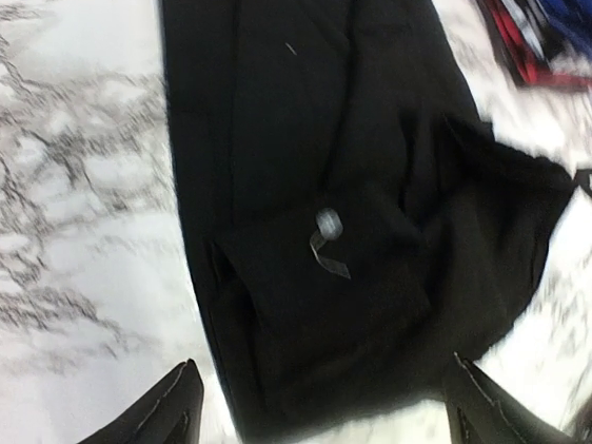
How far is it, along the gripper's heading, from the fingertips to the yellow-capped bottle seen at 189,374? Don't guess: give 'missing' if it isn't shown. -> missing
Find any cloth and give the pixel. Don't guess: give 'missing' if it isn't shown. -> 322,363
